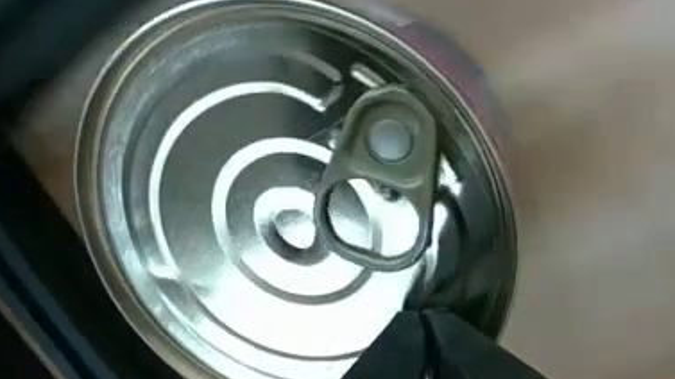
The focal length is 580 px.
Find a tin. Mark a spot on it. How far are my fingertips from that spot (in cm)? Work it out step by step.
Where the fingertips would meet: pixel (427, 336), depth ≈ 11.0 cm
Tin: pixel (258, 292), depth ≈ 14.9 cm
Ahead = object depth - fingertip depth = 14.9 - 11.0 = 3.9 cm
Right of the fingertips ≈ -3.9 cm
Down from the fingertips ≈ -0.4 cm
Total distance = √(ahead² + right² + down²) = √(3.9² + (-3.9)² + (-0.4)²) = 5.5 cm
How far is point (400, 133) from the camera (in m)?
0.119
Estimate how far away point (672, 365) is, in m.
0.146
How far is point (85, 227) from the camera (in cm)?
15.2
